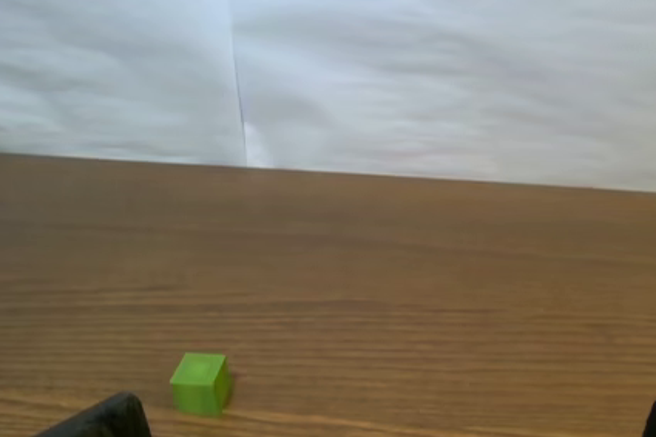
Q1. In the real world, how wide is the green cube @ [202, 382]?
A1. It measures about 3.8 cm.

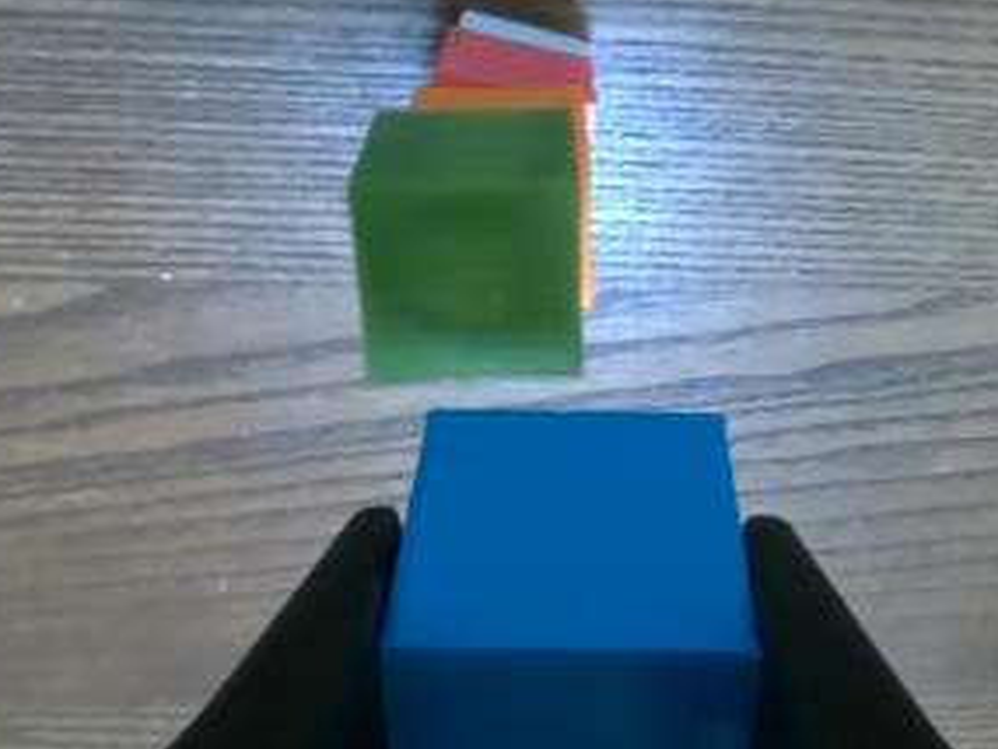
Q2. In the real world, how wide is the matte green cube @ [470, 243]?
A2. It measures about 2.6 cm.

